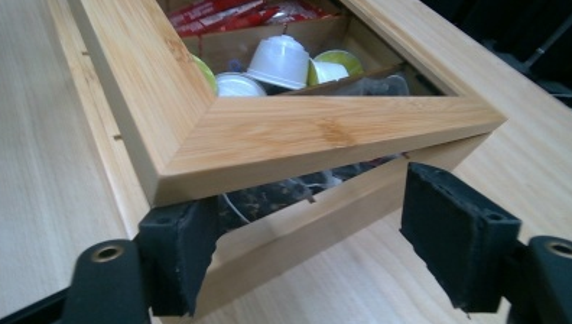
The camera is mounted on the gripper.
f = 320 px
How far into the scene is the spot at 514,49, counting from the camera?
192.4 centimeters
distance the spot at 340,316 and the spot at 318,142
14.4 centimeters
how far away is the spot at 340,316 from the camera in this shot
19.4 centimeters
